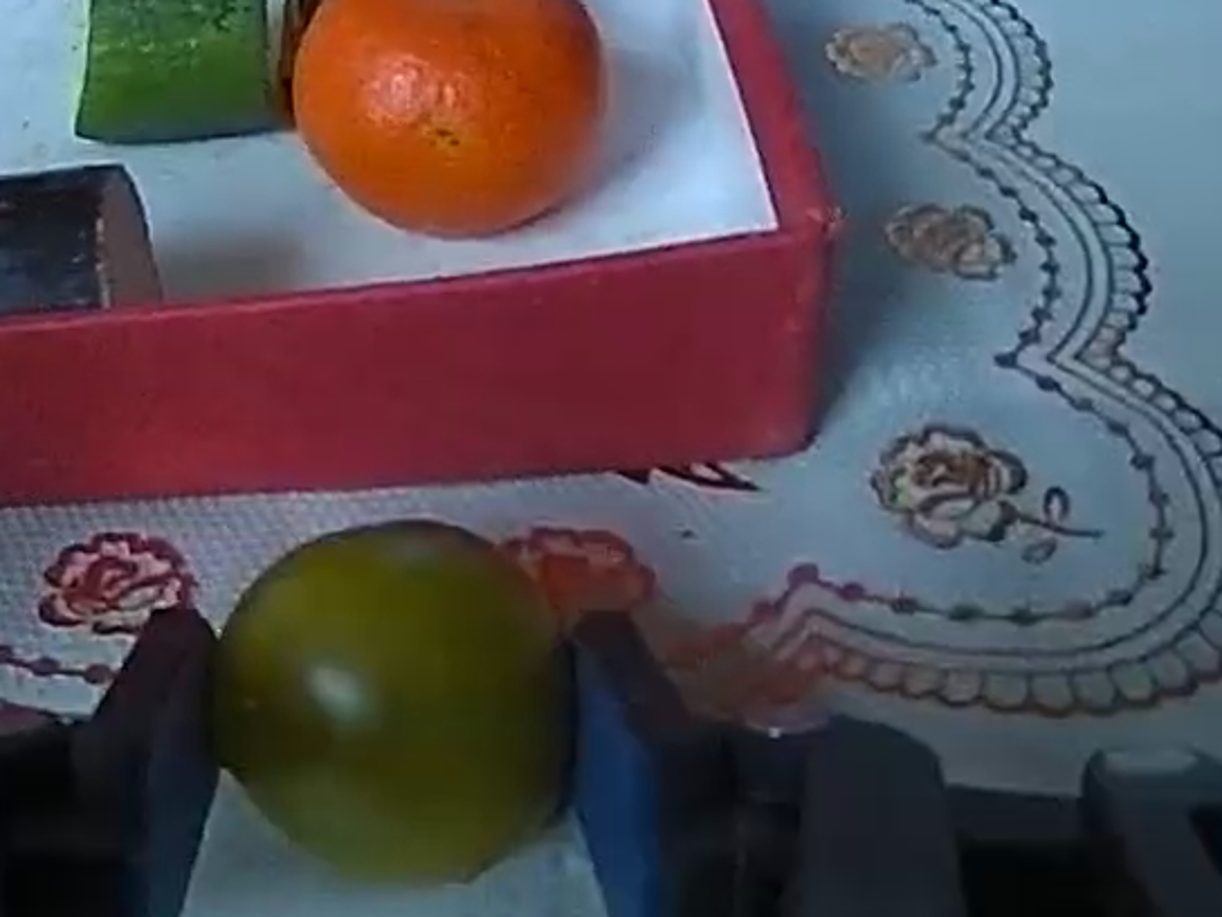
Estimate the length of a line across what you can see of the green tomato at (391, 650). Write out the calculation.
Physical size ≈ 3.0 cm
Opposite edges: (391, 524), (391, 884)
Apparent size = 884 - 524 = 360 px
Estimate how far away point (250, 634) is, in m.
0.13
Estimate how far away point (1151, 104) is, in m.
0.25
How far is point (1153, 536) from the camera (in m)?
0.18
